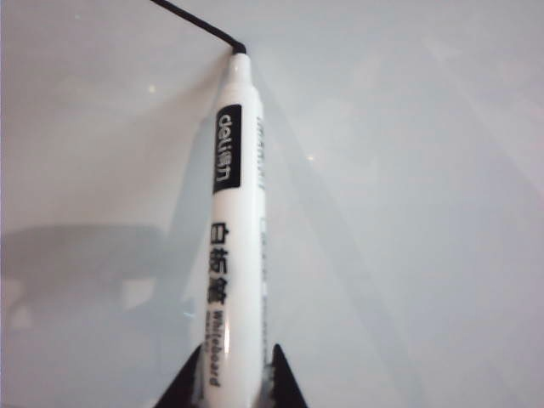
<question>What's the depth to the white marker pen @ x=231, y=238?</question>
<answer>10.0cm.</answer>
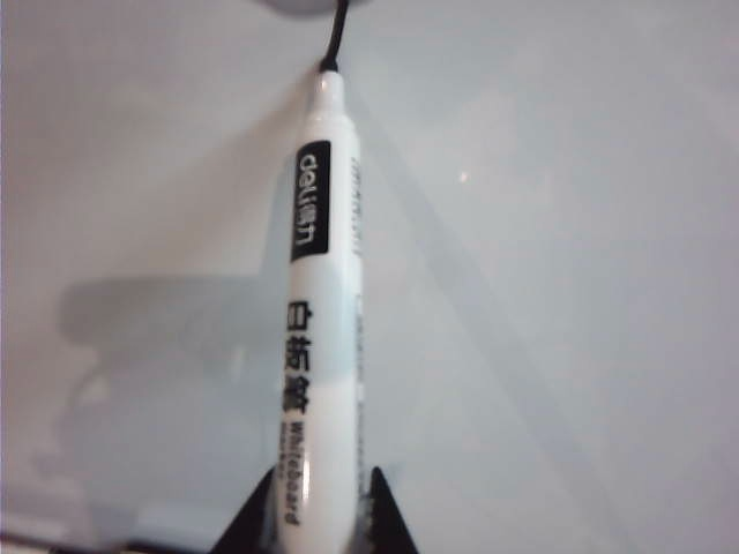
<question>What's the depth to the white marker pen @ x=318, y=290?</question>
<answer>10.8cm.</answer>
